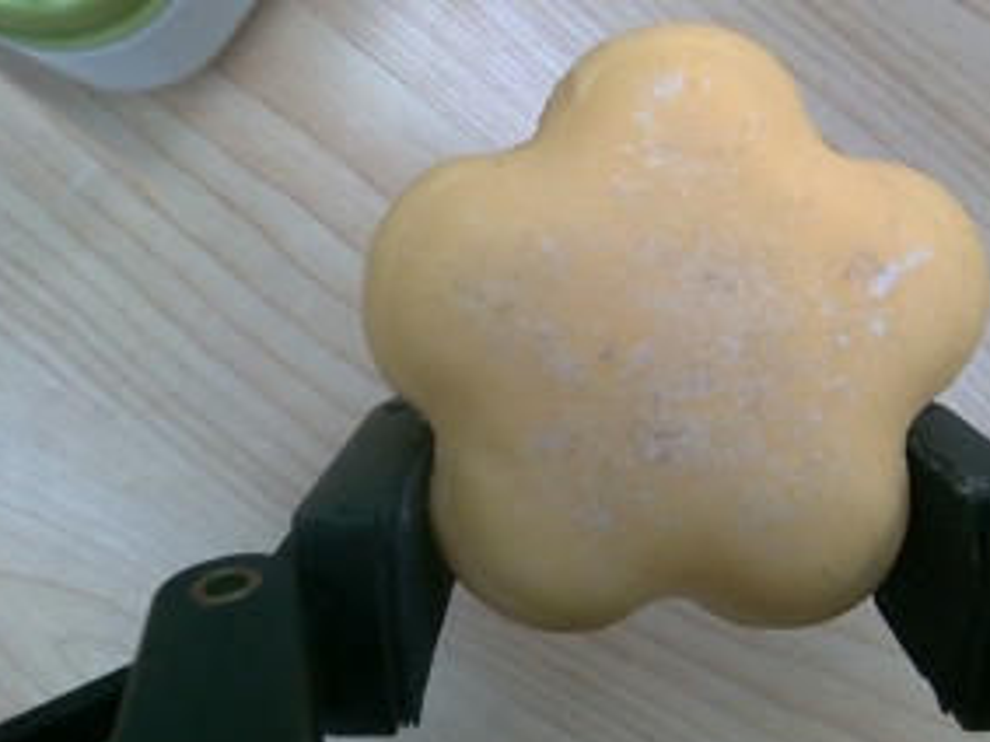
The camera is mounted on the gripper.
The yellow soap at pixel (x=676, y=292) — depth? Maybe 6.9 cm.
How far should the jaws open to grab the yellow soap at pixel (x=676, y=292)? 5.9 cm wide.
